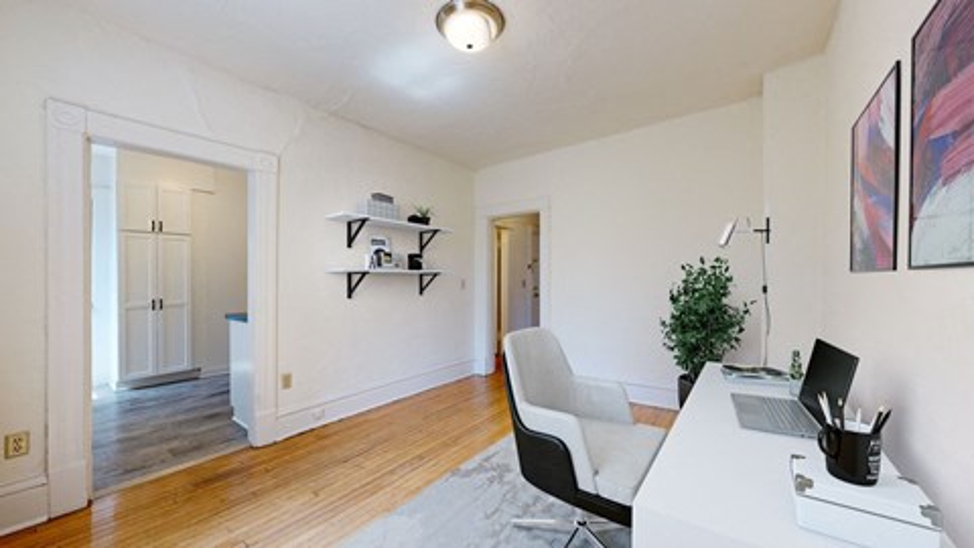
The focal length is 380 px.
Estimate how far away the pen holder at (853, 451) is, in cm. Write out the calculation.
Edges: (817, 444), (881, 444)
Physical size ≈ 13.7 cm
Size in the image = 881 - 817 = 64 px
Depth = focal length * physical size / size in the image = 380 * 13.7 / 64 = 81.3 cm
